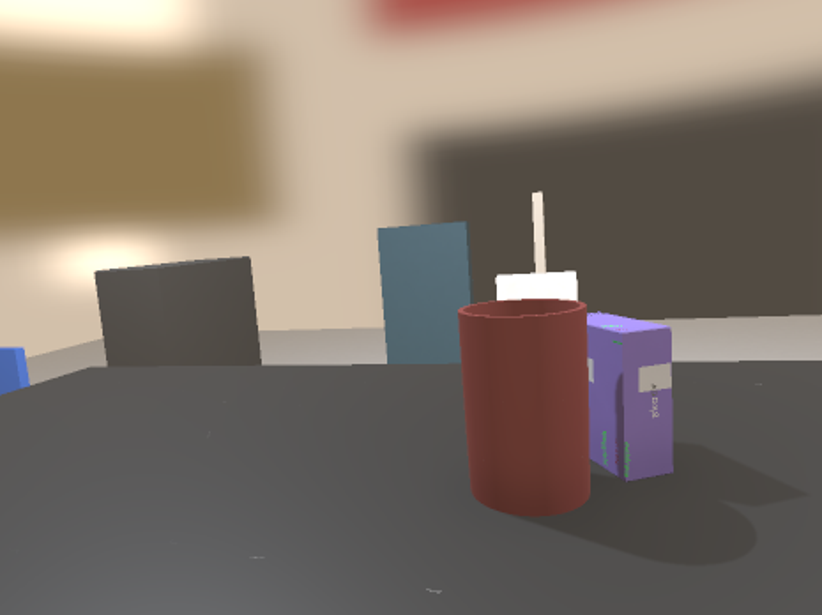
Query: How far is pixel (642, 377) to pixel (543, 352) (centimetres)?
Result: 9.7 centimeters
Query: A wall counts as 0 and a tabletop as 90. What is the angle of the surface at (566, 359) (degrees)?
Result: 0 degrees
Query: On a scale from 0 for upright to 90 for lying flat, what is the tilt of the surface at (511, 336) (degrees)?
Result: 0 degrees
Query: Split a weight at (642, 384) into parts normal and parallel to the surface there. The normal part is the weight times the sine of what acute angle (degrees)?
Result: 0 degrees
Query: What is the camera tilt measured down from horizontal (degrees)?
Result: 7 degrees
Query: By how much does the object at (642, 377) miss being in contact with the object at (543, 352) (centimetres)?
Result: 2.3 centimeters
